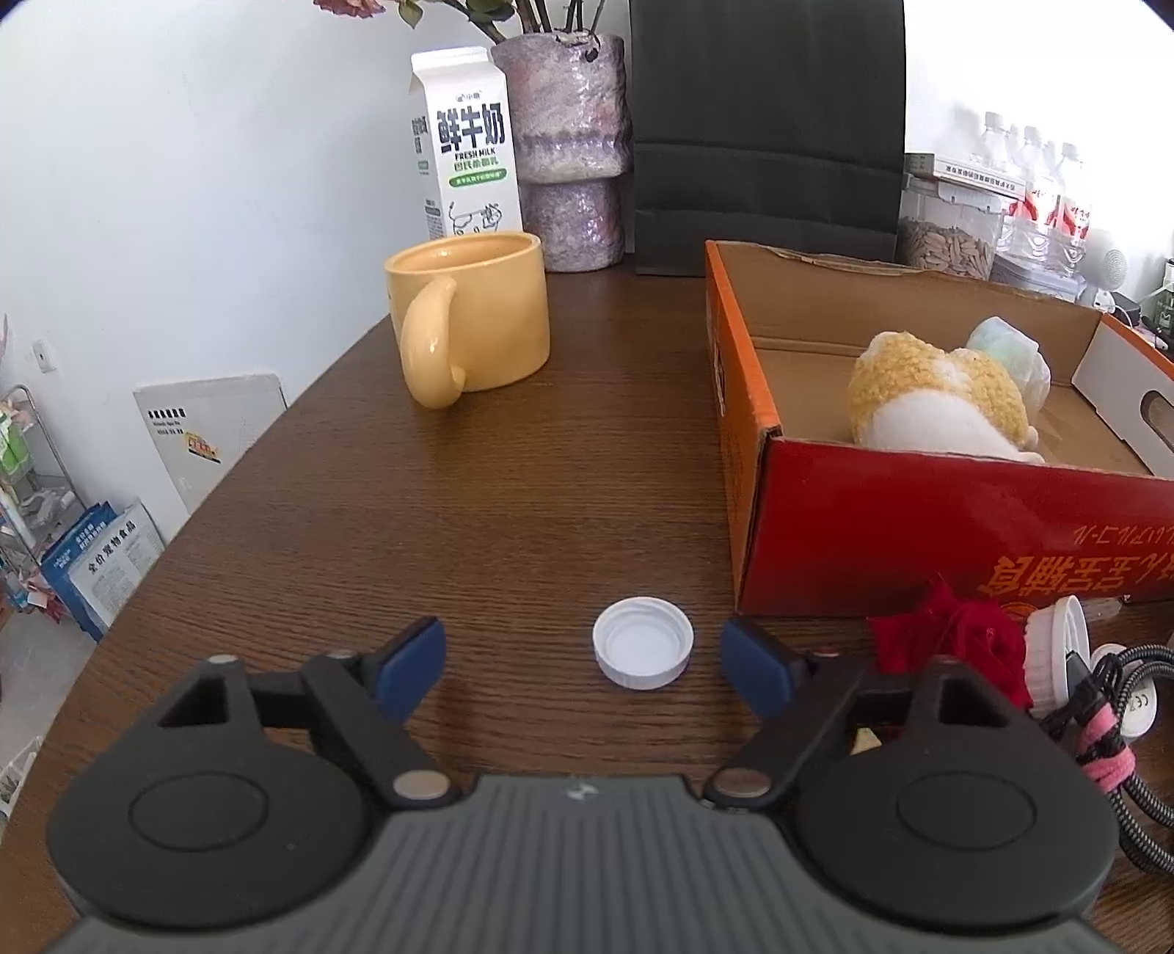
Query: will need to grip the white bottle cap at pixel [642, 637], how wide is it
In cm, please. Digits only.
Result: 3.0
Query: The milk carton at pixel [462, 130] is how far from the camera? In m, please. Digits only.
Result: 0.371
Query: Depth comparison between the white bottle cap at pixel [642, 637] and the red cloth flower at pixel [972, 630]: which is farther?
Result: white bottle cap
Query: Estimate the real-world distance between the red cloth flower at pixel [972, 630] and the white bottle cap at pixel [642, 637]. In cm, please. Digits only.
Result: 9.6
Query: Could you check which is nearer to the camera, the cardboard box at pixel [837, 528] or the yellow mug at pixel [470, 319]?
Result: cardboard box
